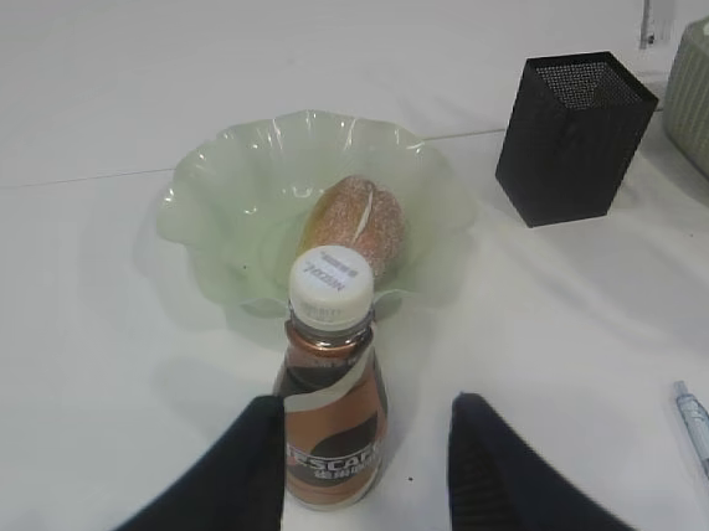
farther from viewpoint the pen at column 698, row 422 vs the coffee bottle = the pen
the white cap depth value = 227 millimetres
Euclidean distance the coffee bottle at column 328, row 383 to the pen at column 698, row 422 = 250 millimetres
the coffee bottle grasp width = 47 millimetres
